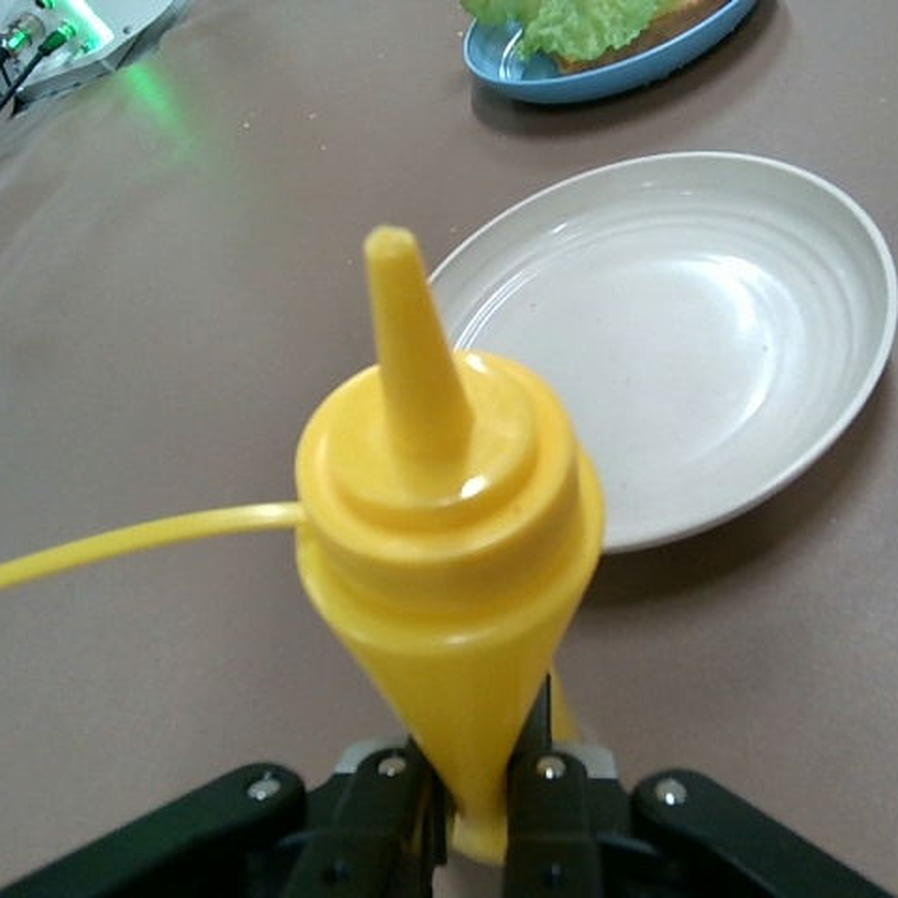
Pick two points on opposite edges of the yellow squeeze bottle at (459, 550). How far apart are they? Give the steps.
True size ≈ 3.7 cm
Endpoints: (301, 499), (584, 590)
Size in the image = sqrt((584 - 301)^2 + (590 - 499)^2) = 297 px
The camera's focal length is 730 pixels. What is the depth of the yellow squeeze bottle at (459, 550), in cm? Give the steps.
Depth = focal length * true size / size in the image = 730 * 3.7 / 297 = 9.1 cm
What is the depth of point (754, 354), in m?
0.270
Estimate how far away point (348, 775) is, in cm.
11.6
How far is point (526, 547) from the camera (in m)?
0.085
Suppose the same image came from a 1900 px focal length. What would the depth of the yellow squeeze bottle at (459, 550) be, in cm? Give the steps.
Depth = focal length * true size / size in the image = 1900 * 3.7 / 297 = 23.7 cm
